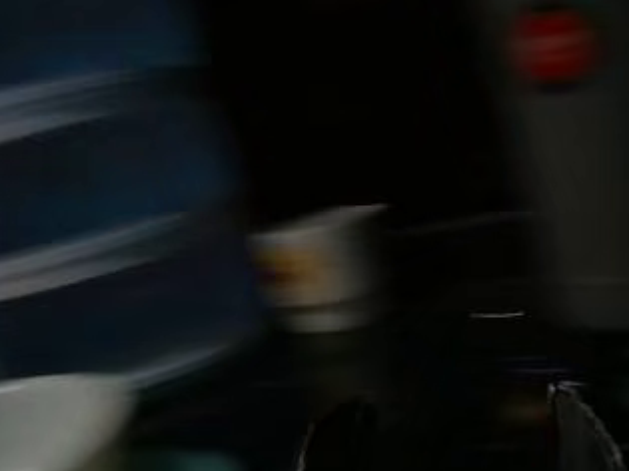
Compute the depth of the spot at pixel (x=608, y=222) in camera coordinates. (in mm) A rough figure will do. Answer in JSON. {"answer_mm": 417}
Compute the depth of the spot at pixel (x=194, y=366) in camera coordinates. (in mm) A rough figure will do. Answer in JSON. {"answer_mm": 589}
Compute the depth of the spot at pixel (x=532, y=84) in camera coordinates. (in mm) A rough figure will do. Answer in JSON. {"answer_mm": 421}
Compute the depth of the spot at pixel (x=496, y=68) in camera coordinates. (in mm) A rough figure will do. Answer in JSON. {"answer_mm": 443}
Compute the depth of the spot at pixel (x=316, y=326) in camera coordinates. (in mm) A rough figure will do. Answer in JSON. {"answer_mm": 615}
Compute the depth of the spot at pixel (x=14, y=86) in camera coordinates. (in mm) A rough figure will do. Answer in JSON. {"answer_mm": 565}
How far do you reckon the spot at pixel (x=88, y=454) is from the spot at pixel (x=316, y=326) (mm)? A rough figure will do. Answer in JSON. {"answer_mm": 320}
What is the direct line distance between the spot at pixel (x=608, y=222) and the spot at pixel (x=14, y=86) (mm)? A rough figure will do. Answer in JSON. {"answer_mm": 393}
